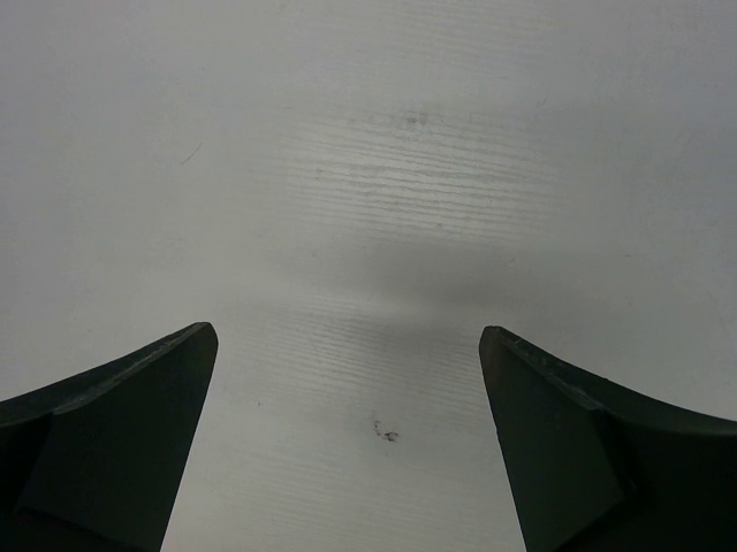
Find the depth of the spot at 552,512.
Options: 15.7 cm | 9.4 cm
9.4 cm
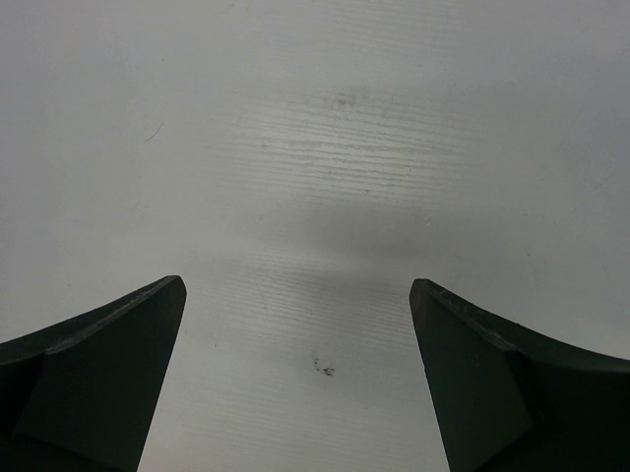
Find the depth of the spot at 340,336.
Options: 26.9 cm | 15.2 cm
26.9 cm
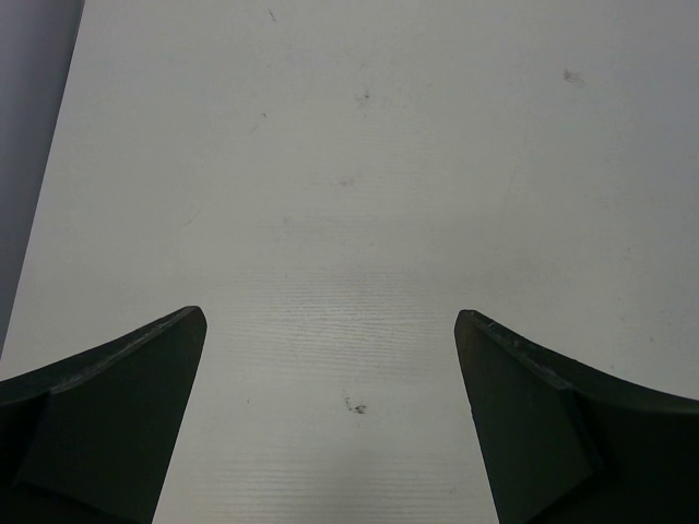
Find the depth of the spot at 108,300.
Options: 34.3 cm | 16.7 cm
34.3 cm
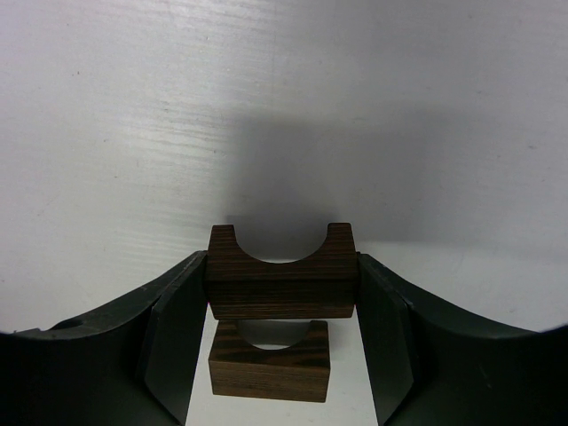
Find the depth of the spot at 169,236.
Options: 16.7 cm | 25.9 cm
16.7 cm
